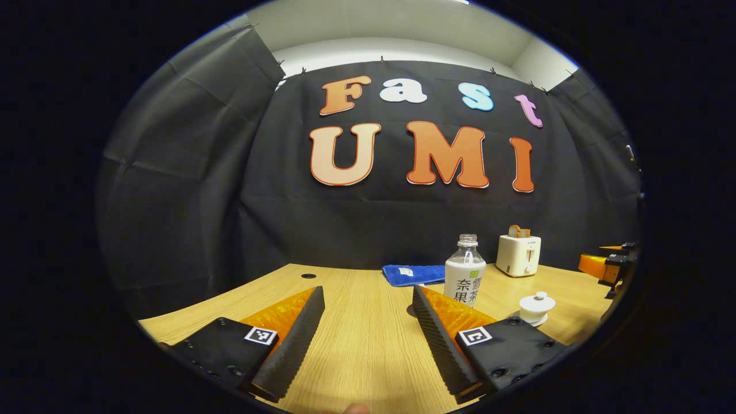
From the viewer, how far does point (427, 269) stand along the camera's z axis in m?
0.625

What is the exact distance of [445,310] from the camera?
0.326 feet

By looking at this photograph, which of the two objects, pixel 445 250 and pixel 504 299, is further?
pixel 445 250

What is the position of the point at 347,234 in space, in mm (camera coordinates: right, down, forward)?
(-85, 111, 730)

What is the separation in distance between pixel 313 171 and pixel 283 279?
1.634ft

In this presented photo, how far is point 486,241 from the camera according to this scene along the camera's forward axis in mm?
696

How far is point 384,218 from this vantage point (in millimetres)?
718

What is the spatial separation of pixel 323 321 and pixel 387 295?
218 mm

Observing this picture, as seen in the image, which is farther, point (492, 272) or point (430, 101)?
point (430, 101)

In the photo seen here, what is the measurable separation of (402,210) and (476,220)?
33.5cm

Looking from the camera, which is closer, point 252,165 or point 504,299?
point 504,299

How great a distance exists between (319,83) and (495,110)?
0.968m

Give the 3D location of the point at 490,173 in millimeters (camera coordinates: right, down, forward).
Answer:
(547, -189, 672)

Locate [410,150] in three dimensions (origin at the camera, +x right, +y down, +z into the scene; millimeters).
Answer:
(171, -275, 696)

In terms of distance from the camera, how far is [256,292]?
0.390 metres

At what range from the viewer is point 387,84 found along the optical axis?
2.372ft

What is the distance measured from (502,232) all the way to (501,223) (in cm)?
5.1

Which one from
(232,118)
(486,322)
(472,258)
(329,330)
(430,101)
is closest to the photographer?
(486,322)

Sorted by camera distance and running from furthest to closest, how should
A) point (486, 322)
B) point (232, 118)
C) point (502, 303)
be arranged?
point (232, 118)
point (502, 303)
point (486, 322)

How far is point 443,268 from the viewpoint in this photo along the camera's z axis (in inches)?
24.71

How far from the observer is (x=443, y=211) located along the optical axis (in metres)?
0.700

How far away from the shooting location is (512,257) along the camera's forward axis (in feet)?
1.654

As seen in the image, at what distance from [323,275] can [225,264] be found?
458 millimetres
